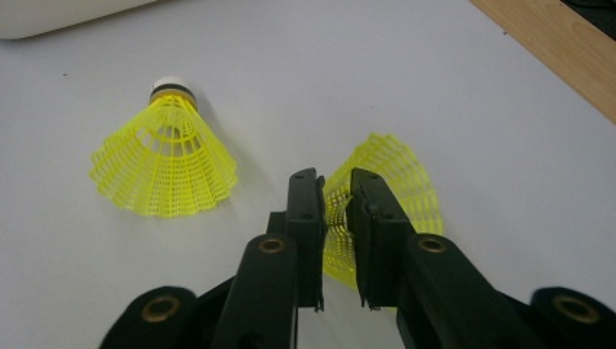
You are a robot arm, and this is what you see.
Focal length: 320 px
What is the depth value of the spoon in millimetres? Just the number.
no spoon visible
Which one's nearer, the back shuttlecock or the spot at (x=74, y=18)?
back shuttlecock
